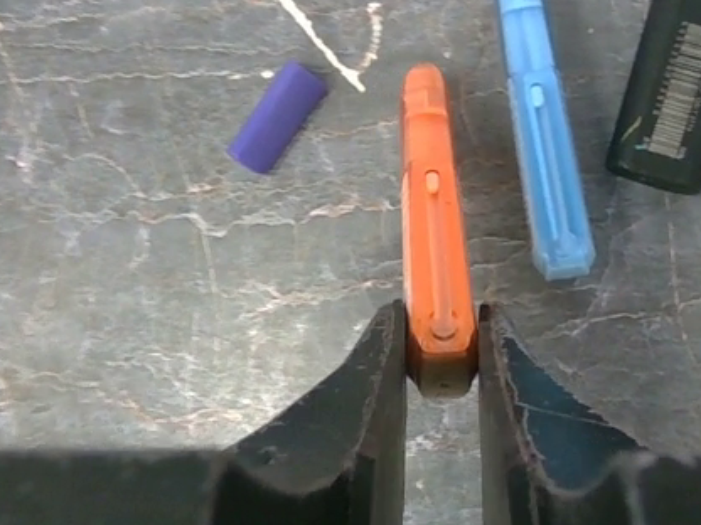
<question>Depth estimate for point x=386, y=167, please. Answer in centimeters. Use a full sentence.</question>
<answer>Seen from the camera, point x=386, y=167 lies at a depth of 19.4 cm.</answer>
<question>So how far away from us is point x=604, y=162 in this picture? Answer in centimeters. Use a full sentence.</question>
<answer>The camera sees point x=604, y=162 at a depth of 17.8 cm.</answer>
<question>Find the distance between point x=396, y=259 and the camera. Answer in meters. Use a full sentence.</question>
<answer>The camera sees point x=396, y=259 at a depth of 0.191 m.</answer>
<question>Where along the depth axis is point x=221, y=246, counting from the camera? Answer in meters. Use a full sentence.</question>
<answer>Point x=221, y=246 sits 0.205 m from the camera.</answer>
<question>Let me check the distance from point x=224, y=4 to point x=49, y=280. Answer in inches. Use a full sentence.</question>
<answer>The actual distance between point x=224, y=4 and point x=49, y=280 is close to 3.6 in.</answer>
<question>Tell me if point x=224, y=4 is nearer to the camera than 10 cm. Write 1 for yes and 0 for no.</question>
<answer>0</answer>
